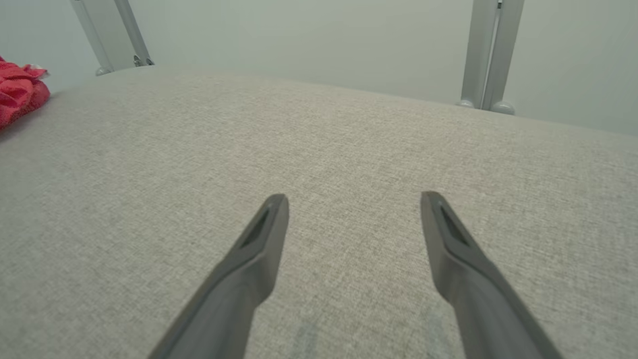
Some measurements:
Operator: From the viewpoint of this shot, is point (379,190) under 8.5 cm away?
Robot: nope
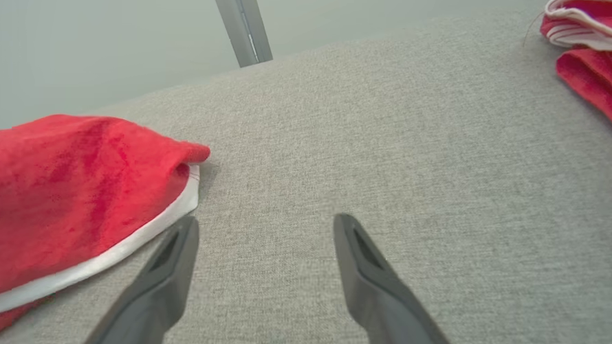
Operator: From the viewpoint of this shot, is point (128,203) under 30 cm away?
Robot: yep
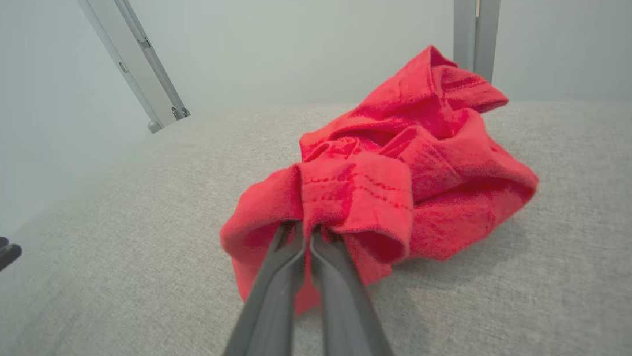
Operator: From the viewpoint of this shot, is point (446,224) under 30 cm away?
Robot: yep
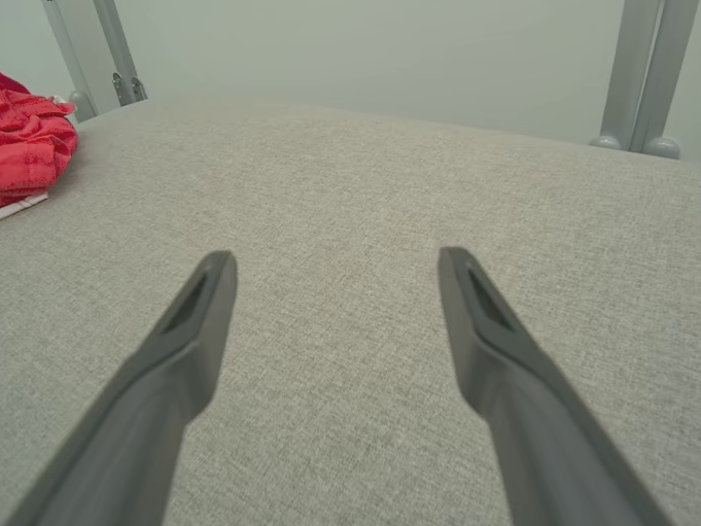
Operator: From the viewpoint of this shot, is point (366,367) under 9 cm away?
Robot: nope
